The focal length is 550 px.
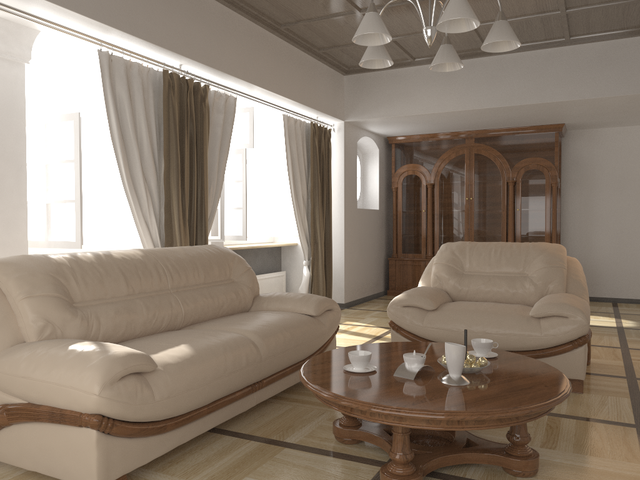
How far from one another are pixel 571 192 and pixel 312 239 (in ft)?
12.2

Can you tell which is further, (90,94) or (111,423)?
(90,94)

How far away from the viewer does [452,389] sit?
218 cm

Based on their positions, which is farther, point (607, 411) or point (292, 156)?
point (292, 156)

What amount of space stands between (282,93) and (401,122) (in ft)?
6.46

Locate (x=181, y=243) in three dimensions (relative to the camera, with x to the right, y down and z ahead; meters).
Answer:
(-1.04, 0.03, 4.18)

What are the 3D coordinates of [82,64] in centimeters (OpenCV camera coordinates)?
(-172, -128, 402)

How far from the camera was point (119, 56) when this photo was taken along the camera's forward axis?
12.5 feet

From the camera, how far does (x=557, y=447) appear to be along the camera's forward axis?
2581 millimetres

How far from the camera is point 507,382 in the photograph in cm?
227

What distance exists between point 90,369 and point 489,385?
1.54 meters

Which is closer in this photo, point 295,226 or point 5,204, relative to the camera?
point 5,204

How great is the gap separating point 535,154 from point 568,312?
4.27 metres

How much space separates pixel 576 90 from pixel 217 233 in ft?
12.8

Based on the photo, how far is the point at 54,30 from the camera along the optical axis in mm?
3599

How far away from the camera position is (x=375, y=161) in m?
7.91

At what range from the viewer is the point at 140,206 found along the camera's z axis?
4.05 metres

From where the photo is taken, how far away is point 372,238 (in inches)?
302

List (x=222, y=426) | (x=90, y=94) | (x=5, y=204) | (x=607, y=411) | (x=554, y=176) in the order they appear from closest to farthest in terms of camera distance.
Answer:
(x=222, y=426), (x=607, y=411), (x=5, y=204), (x=90, y=94), (x=554, y=176)

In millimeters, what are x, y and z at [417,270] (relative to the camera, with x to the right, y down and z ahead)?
(1390, 431, 7875)

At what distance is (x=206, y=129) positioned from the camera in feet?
14.9

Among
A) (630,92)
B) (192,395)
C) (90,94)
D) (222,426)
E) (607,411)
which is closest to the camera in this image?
(192,395)

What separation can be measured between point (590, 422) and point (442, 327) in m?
1.08
